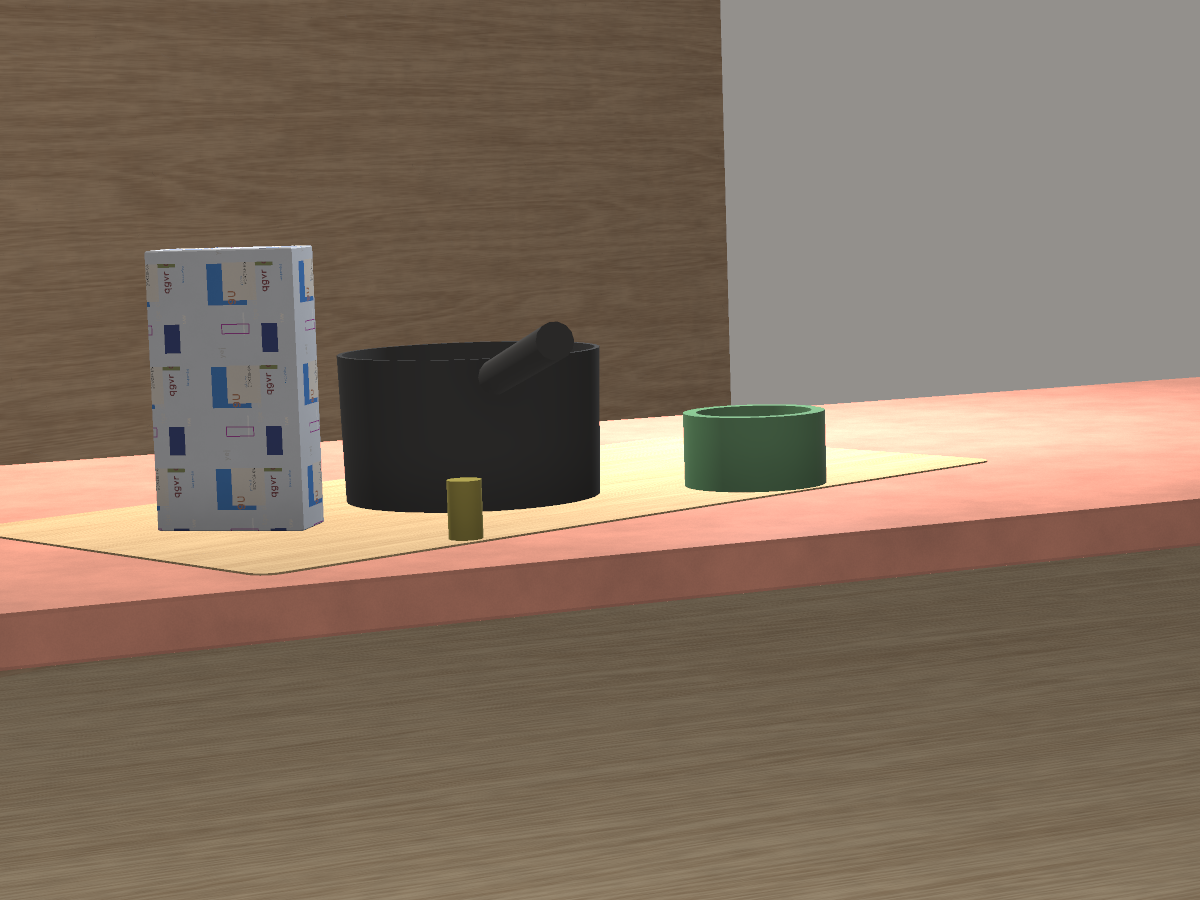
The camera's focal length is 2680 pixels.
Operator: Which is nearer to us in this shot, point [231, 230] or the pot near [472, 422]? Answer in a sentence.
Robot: I'd say the pot near [472, 422].
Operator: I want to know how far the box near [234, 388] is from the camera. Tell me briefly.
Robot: 1.60 m.
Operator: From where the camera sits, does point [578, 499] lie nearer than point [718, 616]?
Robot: Yes.
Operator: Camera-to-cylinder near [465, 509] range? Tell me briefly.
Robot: Close to 1.53 m.
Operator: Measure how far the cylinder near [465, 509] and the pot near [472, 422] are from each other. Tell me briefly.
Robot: Around 0.13 m, point to point.
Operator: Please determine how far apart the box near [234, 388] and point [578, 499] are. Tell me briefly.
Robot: 0.24 m
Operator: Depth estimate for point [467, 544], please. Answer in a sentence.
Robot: Point [467, 544] sits about 1.53 m away.
